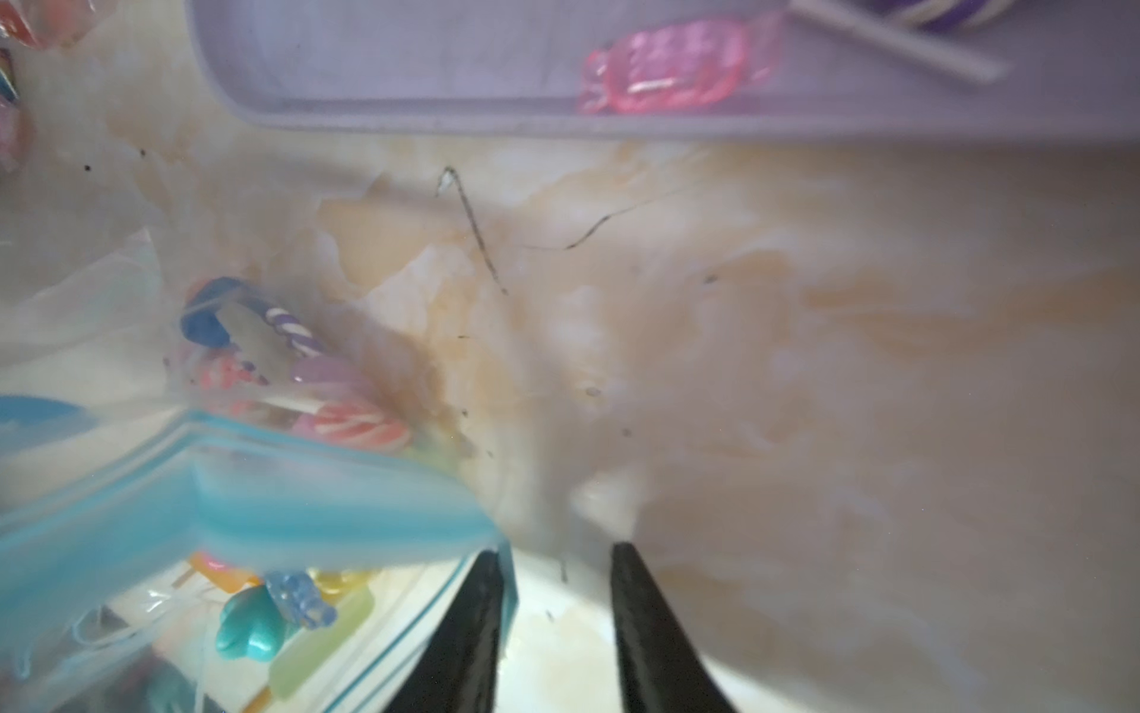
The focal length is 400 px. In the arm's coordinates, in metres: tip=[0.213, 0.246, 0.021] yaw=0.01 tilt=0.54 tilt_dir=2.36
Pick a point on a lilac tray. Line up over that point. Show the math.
Lilac tray: at (362, 65)
Going straight down, the gripper lands at: (581, 539)
Gap right in the picture ≈ -0.062 m
Gap up in the picture ≈ 0.121 m
Picture right, in the arm's axes = (cos(yaw), sin(yaw)) = (cos(0.01), sin(0.01)) = (1.000, 0.010)
Picture up, in the arm's axes = (-sin(yaw), cos(yaw)) = (-0.010, 1.000)
Move = gap right · picture right + gap up · picture up = -0.062 · (1.000, 0.010) + 0.121 · (-0.010, 1.000) = (-0.063, 0.120) m
Goal = tip + move = (0.213, 0.246) + (-0.063, 0.120) = (0.150, 0.366) m
Length of the move = √((-0.063)² + 0.120²) = 0.136 m
Lined up to begin with (within 0.02 m)? 0.136 ≥ 0.02, so no
